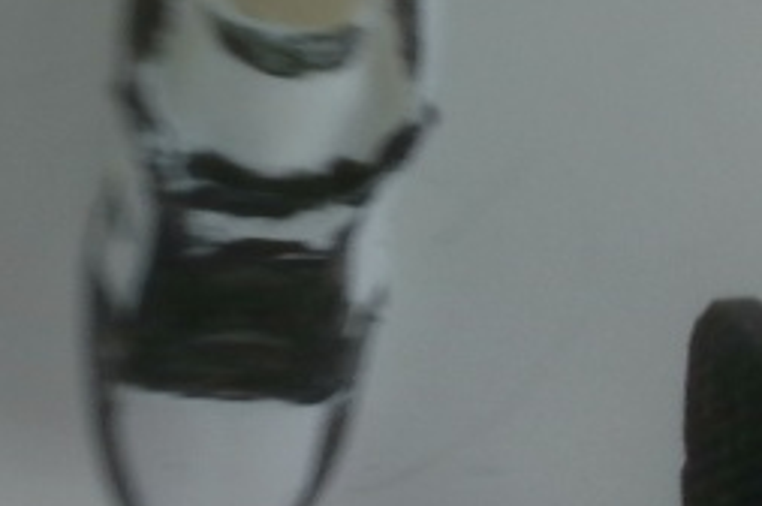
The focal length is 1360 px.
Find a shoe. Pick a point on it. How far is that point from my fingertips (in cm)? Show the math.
Where the fingertips would meet: at (279, 431), depth ≈ 11.9 cm
Shoe: at (272, 73), depth ≈ 21.4 cm
Ahead = object depth - fingertip depth = 21.4 - 11.9 = 9.5 cm
Right of the fingertips ≈ 0.2 cm
Down from the fingertips ≈ -3.1 cm
Total distance = √(ahead² + right² + down²) = √(9.5² + 0.2² + (-3.1)²) = 10.0 cm
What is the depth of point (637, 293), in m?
0.264
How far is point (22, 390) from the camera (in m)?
0.269
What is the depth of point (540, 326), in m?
0.265
